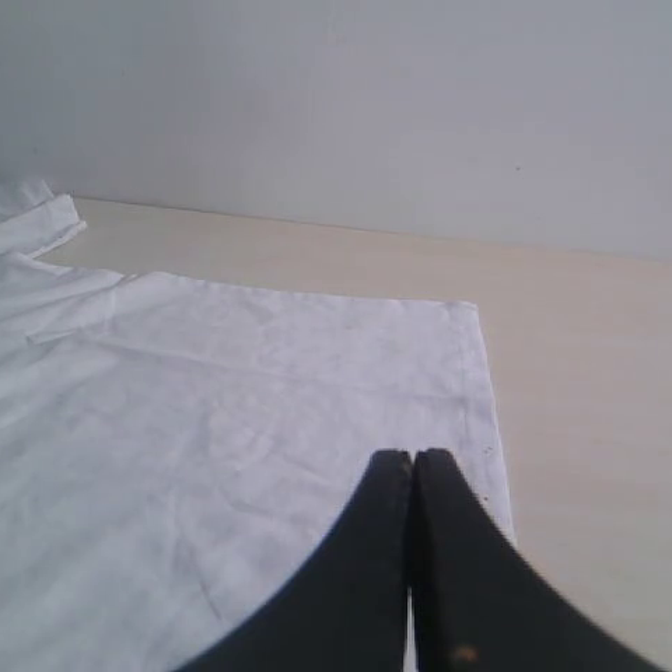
Question: The hem seen at (490, 422): how far in front of the fingers, along the direction the hand points (centimetres)?
Answer: 28.7

Question: Can you confirm the hem seen at (490, 422) lies to the right of the end effector?
Answer: Yes.

